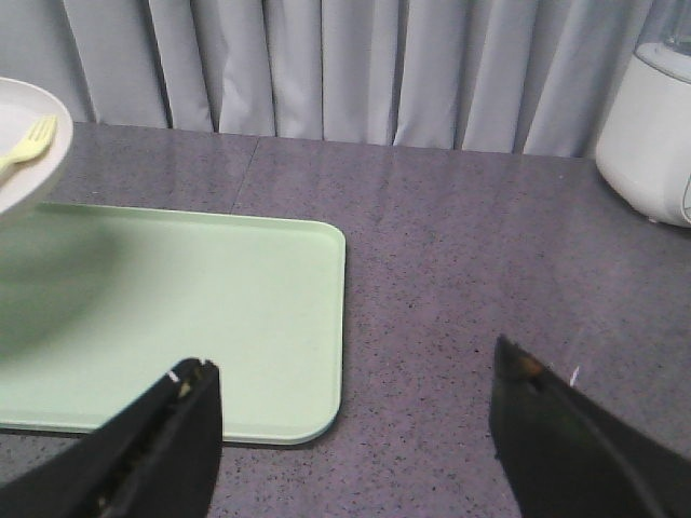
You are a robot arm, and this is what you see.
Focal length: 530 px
| the point at [296, 319] depth value | 0.45 metres |
| lens-to-point at [30, 76] distance | 0.73 metres |
| viewer distance to the point at [517, 257] | 0.55 metres |
| the point at [35, 36] minus the point at [572, 414] depth | 0.62 metres |
| the point at [296, 420] camera depth | 0.36 metres |
| camera-to-point at [288, 260] distance | 0.52 metres |
| est. distance the point at [296, 319] to the point at [35, 36] | 0.56 metres |
